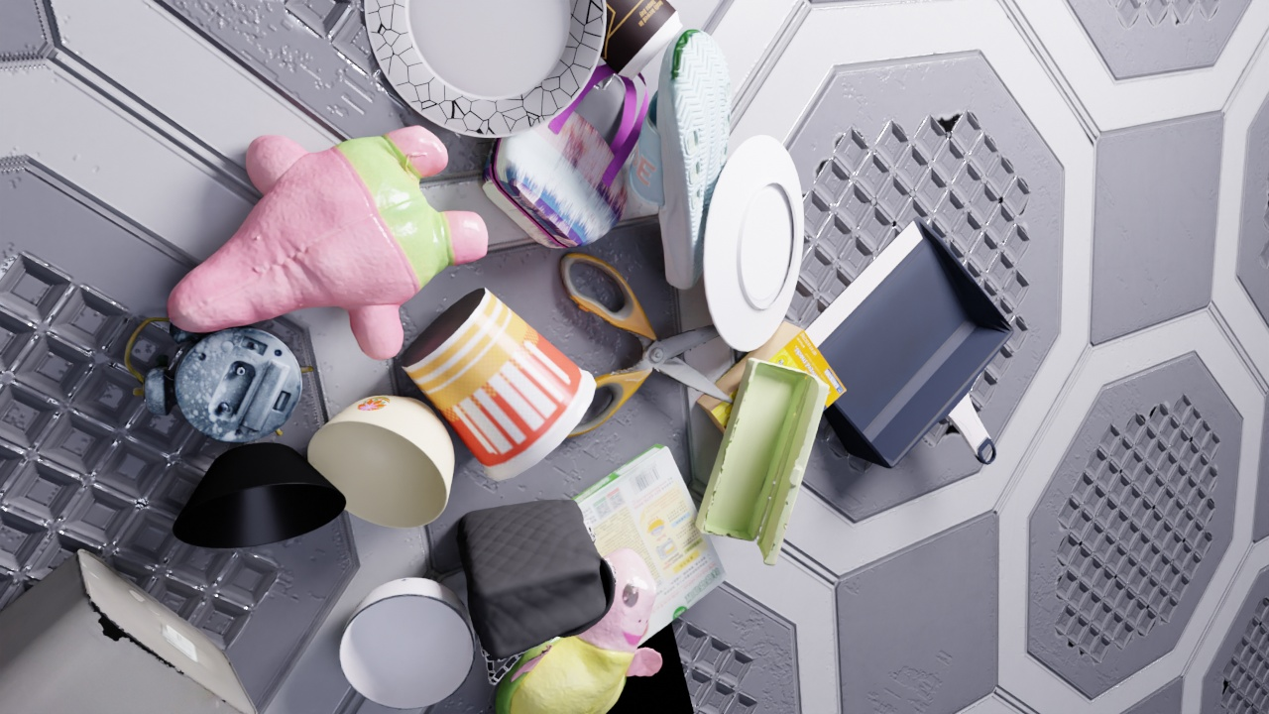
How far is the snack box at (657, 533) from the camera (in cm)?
92.1
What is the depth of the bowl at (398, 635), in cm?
79.5
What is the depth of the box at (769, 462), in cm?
90.3
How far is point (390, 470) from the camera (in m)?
0.716
